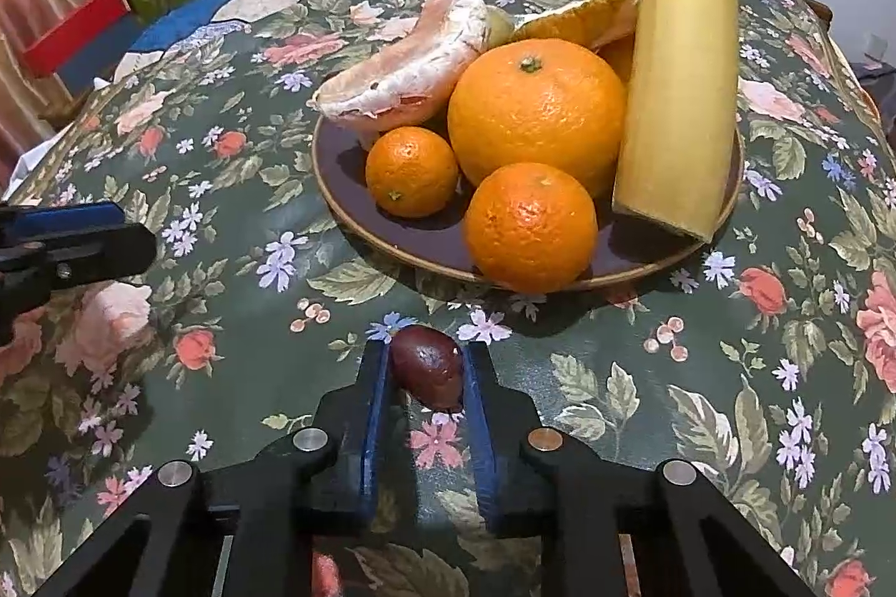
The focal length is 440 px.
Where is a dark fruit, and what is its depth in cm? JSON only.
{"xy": [424, 357], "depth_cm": 11.9}
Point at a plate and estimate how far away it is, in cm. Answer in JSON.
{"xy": [634, 248], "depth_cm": 13.2}
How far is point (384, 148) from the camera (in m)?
0.152
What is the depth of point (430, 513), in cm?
10.3
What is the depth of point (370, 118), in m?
0.151
